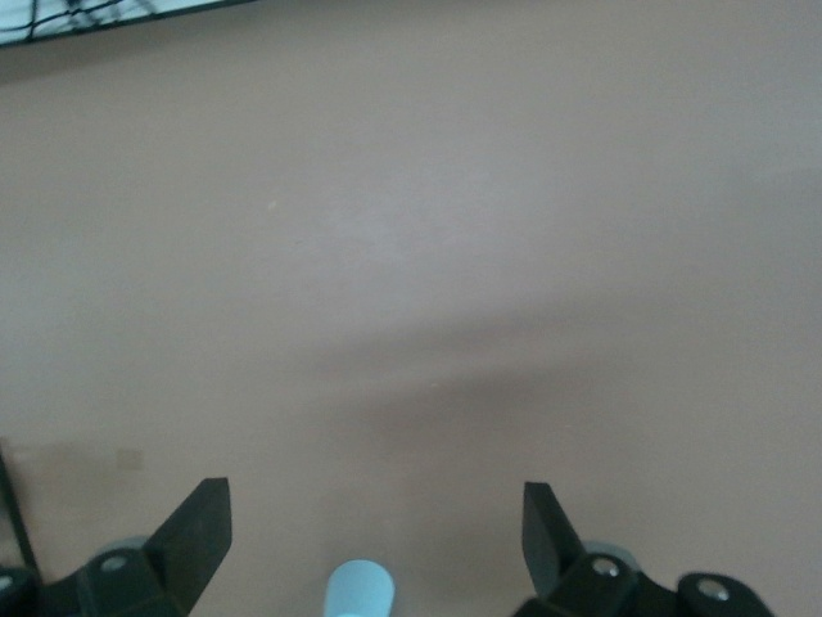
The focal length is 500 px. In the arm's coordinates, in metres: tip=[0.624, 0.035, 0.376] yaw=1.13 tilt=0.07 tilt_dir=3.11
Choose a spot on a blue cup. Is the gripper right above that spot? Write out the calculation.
Blue cup: at (357, 591)
Going straight down, the gripper lands at: (410, 347)
Gap right in the picture ≈ -0.058 m
Gap up in the picture ≈ -0.251 m
Picture right, in the arm's axes = (cos(yaw), sin(yaw)) = (cos(1.13), sin(1.13)) = (0.427, 0.904)
Picture up, in the arm's axes = (-sin(yaw), cos(yaw)) = (-0.904, 0.427)
Move = gap right × picture right + gap up × picture up = -0.058 × (0.427, 0.904) + (-0.251) × (-0.904, 0.427) = (0.202, -0.160) m
New position = tip + move = (0.624, 0.035) + (0.202, -0.160) = (0.826, -0.125) m
Length of the move = √(0.202² + (-0.160)²) = 0.258 m
Lined up (within 0.02 m)? 0.258 ≥ 0.02, so no
